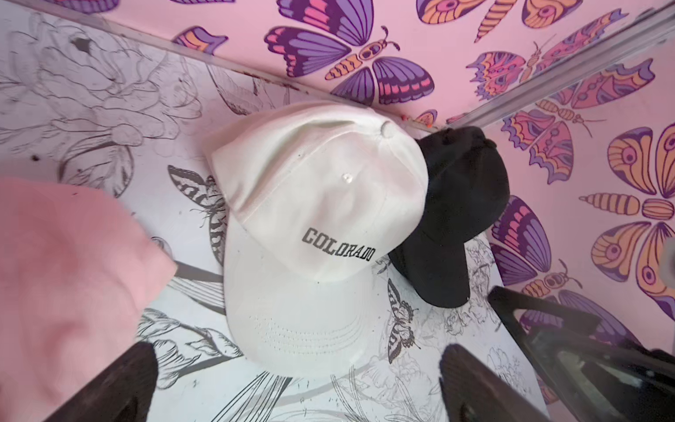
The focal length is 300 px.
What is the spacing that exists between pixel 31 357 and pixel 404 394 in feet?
1.14

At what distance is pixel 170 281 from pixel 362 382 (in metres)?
0.22

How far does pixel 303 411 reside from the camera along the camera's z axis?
0.884ft

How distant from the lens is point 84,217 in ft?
0.54

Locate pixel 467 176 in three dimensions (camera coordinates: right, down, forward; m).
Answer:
(0.146, -0.039, 0.361)

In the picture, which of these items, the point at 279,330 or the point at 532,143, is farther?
the point at 532,143

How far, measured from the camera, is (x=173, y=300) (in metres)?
0.22

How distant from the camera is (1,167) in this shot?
0.16 metres

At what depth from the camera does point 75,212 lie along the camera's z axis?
0.527 feet

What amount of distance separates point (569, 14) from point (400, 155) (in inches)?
15.72

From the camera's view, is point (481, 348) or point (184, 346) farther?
point (481, 348)

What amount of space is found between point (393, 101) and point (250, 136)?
38.3 cm

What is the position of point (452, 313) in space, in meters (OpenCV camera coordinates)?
(0.169, 0.144, 0.486)

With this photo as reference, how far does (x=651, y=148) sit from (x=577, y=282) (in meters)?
0.24

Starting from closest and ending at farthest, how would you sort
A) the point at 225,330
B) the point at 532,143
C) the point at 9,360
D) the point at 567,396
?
1. the point at 9,360
2. the point at 567,396
3. the point at 225,330
4. the point at 532,143

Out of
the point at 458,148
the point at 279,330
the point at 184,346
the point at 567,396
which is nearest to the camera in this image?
the point at 567,396

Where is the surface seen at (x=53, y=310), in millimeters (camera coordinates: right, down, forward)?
(-158, 52, 148)

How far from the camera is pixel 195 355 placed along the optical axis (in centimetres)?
21.8

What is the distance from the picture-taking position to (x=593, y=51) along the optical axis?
0.56 m

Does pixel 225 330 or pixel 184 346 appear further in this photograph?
pixel 225 330

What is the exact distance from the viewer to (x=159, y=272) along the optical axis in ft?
0.67

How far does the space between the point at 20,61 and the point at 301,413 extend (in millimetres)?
343

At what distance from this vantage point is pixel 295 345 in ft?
0.91
